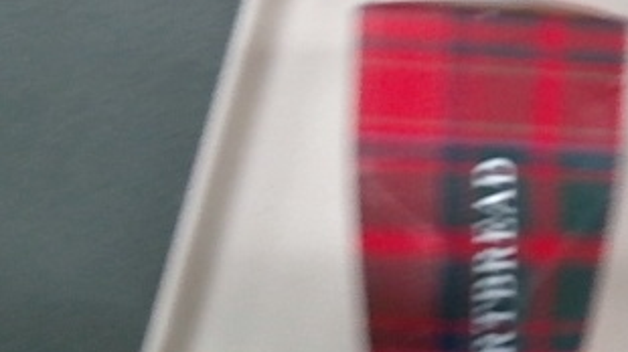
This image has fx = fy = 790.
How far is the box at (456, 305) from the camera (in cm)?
11.3
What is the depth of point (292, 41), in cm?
21.2
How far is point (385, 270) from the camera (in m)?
0.111
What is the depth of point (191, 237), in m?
0.205
